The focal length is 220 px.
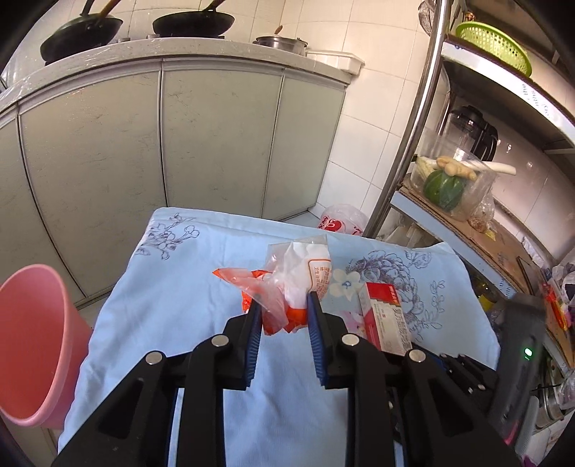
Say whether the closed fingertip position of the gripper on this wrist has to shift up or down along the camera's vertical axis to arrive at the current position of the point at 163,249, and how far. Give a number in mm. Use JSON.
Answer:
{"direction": "up", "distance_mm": 29}

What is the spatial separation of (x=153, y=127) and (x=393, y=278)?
1.992 ft

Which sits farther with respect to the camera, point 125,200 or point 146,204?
point 146,204

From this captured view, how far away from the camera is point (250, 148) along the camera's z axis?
688mm

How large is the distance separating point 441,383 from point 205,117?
0.669m

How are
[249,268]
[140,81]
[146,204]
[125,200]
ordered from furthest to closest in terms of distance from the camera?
[146,204], [125,200], [140,81], [249,268]

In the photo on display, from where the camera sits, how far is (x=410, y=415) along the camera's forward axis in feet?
0.147

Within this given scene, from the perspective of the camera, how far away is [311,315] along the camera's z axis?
0.339ft

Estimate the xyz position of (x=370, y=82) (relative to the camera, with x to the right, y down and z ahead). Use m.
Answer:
(0.353, -0.676, 0.693)

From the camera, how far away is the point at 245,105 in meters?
0.567

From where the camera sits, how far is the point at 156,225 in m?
0.245

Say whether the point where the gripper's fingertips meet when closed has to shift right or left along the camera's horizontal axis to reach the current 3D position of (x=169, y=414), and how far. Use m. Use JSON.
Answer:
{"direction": "left", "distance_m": 0.039}

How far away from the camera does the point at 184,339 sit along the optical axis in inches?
6.69

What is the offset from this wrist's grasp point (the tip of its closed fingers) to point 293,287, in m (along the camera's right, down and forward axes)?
(0.004, -0.011, -0.010)

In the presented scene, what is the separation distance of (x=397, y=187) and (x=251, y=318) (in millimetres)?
484

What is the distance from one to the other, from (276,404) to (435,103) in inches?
36.21

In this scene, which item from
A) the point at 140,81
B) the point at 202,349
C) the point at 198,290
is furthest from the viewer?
the point at 140,81

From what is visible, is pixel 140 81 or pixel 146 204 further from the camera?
pixel 146 204

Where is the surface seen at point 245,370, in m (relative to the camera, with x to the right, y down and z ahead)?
(-0.014, 0.045, 0.068)

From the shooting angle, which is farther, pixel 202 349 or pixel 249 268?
pixel 249 268

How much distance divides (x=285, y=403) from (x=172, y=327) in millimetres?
120

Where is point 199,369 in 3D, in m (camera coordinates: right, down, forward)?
(-0.028, 0.041, 0.061)

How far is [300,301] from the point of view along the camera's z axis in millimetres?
118

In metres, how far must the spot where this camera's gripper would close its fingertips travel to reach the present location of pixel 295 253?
0.030

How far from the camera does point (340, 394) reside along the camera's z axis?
0.518ft

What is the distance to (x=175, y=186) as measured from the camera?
583mm

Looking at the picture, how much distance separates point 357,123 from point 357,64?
0.280 meters
